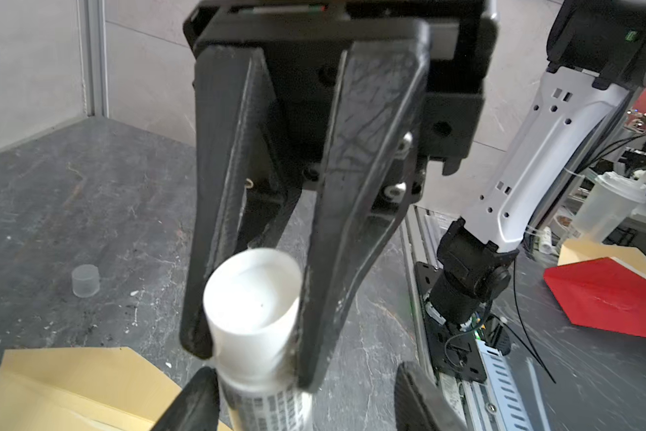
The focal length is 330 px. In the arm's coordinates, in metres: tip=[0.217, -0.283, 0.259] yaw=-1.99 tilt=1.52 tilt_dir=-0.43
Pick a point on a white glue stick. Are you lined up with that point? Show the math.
White glue stick: pixel (269, 378)
Going straight down, the gripper lands at: (304, 389)
Offset right in the image ≈ -0.013 m
Offset up in the image ≈ -0.011 m, ignoring height (the point only appears above the landing spot because of the viewpoint)
Image right, in the arm's axes = (cos(yaw), sin(yaw)) = (cos(-1.99), sin(-1.99)) = (-0.407, -0.913)
Image up, in the arm's axes = (-sin(yaw), cos(yaw)) = (0.913, -0.407)
Move = offset right × image right + offset up × image up = -0.013 × (-0.407, -0.913) + (-0.011) × (0.913, -0.407) = (-0.005, 0.016) m
New position = tip + move = (0.217, -0.283) + (-0.005, 0.016) = (0.212, -0.267) m
Distance to move = √((-0.005)² + 0.016²) = 0.017 m
Lined up (within 0.02 m)? 0.017 < 0.02, so yes
